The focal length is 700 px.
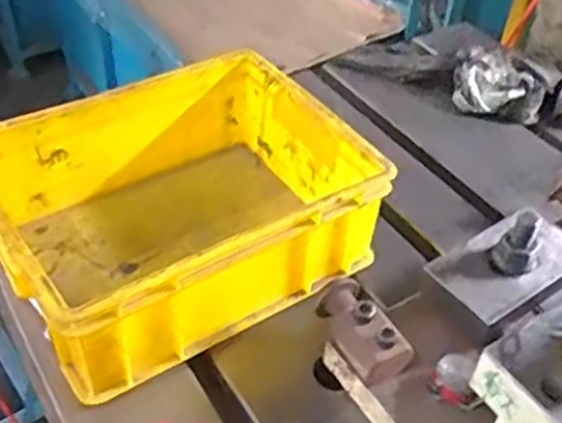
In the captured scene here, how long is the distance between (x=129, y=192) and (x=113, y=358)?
29.4 centimetres

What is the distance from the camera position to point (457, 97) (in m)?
1.020

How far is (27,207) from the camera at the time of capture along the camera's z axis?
0.791 meters

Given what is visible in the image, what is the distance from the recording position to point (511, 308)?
628 millimetres

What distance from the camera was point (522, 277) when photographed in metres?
0.649

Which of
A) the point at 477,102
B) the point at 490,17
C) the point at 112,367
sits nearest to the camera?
the point at 112,367

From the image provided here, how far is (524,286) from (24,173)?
0.528 metres

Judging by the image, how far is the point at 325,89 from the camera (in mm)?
1043

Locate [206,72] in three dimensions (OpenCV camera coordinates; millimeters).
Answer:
(-88, -166, 829)

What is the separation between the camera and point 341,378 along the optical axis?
0.637 metres

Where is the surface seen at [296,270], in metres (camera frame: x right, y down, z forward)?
(0.015, 0.057, 0.679)

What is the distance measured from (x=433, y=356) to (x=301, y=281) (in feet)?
0.498

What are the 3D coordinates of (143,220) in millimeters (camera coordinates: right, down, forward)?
(-156, 10, 793)

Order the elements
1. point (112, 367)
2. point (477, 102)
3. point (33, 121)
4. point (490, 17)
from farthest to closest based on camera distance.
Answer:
point (490, 17), point (477, 102), point (33, 121), point (112, 367)

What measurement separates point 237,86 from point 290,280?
0.289 m

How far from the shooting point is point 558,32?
1.145m

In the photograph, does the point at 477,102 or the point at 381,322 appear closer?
the point at 381,322

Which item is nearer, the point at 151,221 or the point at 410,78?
the point at 151,221

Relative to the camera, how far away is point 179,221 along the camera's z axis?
0.786 metres

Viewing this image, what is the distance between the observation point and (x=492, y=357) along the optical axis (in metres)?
0.508

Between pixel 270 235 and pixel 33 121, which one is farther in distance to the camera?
pixel 33 121

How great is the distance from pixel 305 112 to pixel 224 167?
0.141 m

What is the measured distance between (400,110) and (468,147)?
115 mm
